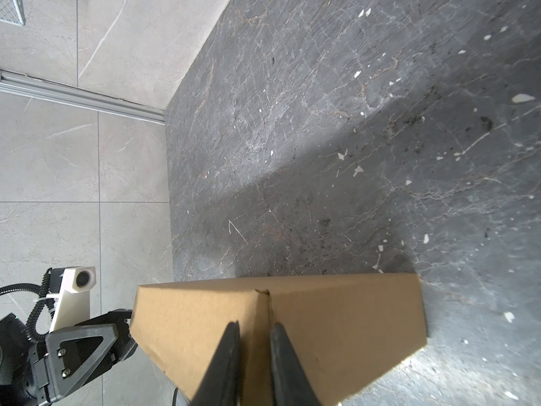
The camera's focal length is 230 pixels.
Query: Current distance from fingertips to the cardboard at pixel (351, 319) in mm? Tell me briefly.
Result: 62 mm, roughly.
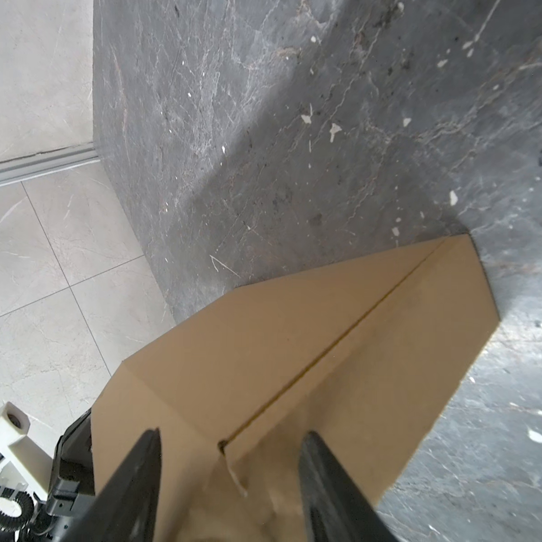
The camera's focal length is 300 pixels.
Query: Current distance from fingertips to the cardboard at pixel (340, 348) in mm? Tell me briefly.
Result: 50 mm, roughly.
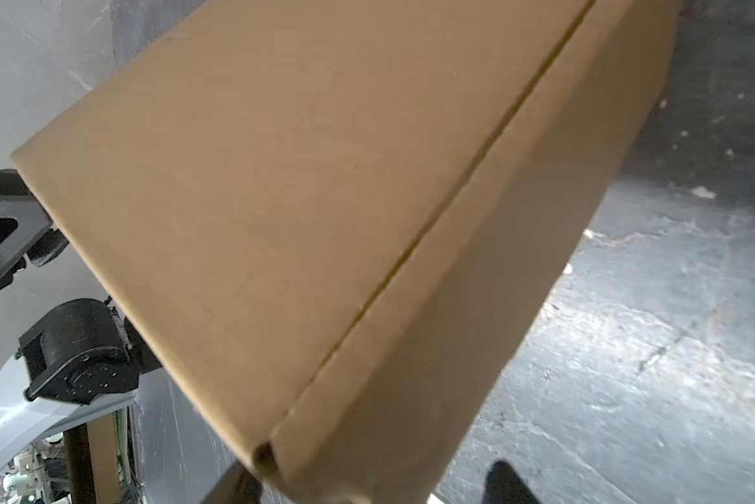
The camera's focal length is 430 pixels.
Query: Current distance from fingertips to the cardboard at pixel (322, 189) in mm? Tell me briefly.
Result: 61 mm, roughly.
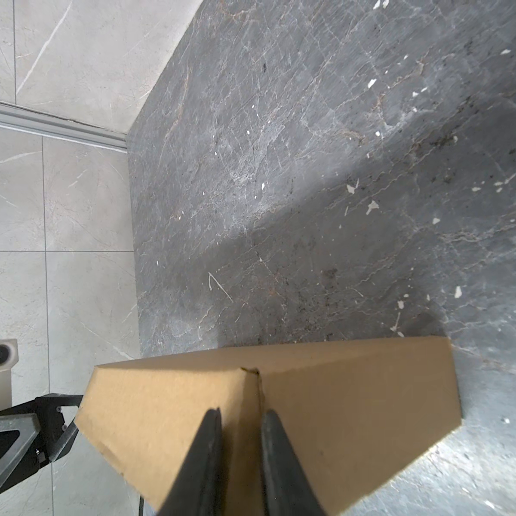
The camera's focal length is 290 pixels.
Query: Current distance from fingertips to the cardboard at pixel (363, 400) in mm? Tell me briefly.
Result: 61 mm, roughly.
